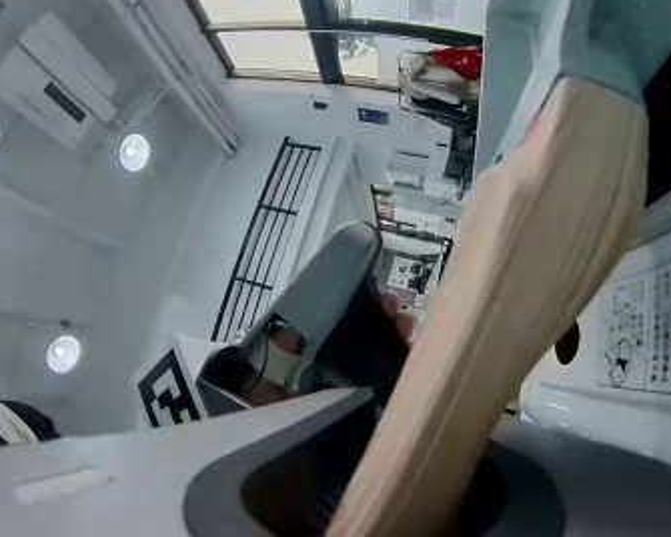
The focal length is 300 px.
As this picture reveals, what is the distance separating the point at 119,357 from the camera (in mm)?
5097

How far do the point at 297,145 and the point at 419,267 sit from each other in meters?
3.798

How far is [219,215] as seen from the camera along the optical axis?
5.093m

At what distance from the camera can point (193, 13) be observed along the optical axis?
3138 mm

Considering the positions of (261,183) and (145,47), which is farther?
(261,183)

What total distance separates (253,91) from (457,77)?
9.928 ft

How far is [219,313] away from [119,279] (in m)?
2.128

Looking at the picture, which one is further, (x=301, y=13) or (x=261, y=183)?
(x=261, y=183)

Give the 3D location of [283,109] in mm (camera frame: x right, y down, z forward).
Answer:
(-858, -2428, 4311)

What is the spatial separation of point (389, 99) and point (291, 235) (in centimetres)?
241.5

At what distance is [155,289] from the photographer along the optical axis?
5165 mm

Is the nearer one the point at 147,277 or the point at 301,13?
the point at 301,13

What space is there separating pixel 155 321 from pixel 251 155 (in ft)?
11.230

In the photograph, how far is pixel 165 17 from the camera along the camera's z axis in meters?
2.883

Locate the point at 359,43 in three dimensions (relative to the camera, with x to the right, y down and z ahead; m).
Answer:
(0.210, -2.679, 3.044)

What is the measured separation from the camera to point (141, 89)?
12.883 ft

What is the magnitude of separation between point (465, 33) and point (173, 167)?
17.162ft

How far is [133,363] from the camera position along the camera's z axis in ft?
17.337

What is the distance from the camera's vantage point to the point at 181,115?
4954 millimetres

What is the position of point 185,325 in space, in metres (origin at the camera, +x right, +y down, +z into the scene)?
(-2.565, 0.985, 5.005)

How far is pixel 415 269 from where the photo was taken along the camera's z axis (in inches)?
266.99
